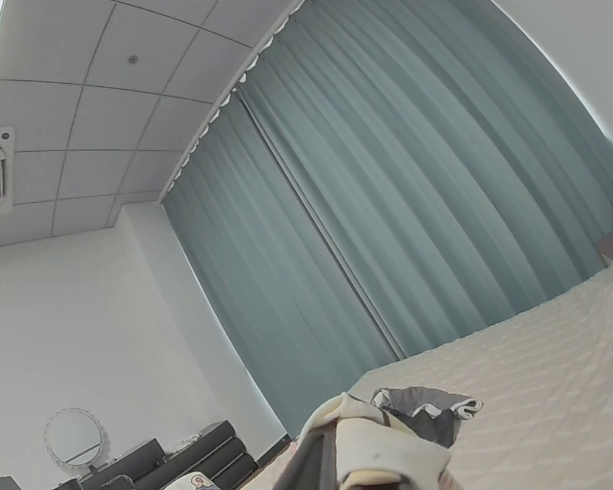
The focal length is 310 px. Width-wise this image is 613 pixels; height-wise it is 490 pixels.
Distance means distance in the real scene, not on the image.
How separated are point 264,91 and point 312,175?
0.824 metres

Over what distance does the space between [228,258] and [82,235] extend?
170.6cm

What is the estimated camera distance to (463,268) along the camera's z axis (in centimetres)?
168.7

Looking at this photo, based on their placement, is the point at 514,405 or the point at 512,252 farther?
the point at 512,252

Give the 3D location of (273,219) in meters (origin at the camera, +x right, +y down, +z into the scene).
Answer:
(-0.257, -0.199, 2.458)

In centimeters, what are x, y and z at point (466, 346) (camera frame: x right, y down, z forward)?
(78.6, 49.8, 138.7)

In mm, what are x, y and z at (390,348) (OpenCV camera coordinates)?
(568, 703, 2027)

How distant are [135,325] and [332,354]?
1.969 meters

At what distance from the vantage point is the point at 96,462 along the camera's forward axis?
1.951 m

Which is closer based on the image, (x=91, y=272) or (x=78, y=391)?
(x=78, y=391)

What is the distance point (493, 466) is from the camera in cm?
54.6

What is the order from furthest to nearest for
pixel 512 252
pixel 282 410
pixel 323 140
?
1. pixel 282 410
2. pixel 323 140
3. pixel 512 252

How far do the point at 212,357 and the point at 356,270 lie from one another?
1683mm

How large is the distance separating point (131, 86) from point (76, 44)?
1.767 feet

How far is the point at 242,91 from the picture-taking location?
8.130 ft

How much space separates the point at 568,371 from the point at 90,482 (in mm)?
2800

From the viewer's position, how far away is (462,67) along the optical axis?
4.932 ft

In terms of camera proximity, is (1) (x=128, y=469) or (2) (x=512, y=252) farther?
(1) (x=128, y=469)

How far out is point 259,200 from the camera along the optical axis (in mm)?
2516

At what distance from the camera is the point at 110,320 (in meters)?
2.728

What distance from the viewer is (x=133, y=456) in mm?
1931

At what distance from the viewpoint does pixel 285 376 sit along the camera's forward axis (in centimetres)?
268.5

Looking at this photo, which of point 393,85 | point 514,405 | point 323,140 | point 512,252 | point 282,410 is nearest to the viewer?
point 514,405
